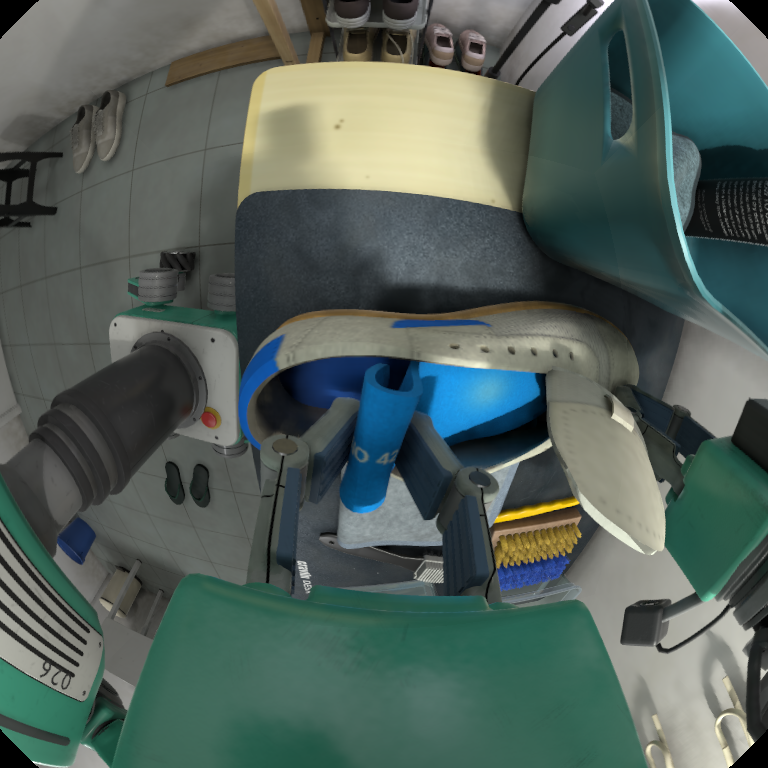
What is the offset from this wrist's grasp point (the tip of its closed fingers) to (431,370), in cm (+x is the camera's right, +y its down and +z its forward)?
(2.5, -2.9, 2.1)

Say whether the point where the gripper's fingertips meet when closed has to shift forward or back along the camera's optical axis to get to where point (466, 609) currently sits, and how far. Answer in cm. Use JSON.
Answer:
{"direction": "back", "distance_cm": 8.3}

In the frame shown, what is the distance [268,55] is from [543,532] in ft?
4.068

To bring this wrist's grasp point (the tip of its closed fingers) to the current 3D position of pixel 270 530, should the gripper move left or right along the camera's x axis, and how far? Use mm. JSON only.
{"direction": "left", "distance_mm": 23}

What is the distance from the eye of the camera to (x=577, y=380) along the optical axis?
0.123 m

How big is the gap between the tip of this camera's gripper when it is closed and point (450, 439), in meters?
0.069

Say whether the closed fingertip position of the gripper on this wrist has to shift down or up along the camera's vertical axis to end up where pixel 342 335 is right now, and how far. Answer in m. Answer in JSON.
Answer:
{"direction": "up", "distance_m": 0.045}

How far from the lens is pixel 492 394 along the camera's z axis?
17.2 centimetres

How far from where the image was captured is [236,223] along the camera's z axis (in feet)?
0.572

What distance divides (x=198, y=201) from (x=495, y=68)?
82.9 cm

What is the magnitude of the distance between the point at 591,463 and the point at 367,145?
0.207 m

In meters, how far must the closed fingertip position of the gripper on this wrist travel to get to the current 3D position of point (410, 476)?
0.020

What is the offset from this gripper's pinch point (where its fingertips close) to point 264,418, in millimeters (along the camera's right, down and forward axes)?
(-65, -3, 42)

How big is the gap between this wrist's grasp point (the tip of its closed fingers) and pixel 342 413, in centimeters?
2.1

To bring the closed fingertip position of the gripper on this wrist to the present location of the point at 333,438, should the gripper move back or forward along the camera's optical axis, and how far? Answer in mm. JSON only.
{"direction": "back", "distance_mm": 25}

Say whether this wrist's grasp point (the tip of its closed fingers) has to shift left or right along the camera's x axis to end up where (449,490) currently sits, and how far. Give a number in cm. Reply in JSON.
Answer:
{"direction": "right", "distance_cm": 2.4}

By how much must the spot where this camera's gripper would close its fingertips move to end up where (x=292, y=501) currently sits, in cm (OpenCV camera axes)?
(-2.0, 0.6, -5.4)

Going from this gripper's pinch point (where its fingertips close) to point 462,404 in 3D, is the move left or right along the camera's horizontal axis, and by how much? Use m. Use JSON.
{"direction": "right", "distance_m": 0.045}

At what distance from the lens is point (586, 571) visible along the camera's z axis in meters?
0.314

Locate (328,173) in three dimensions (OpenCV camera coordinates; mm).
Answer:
(-36, -135, 166)
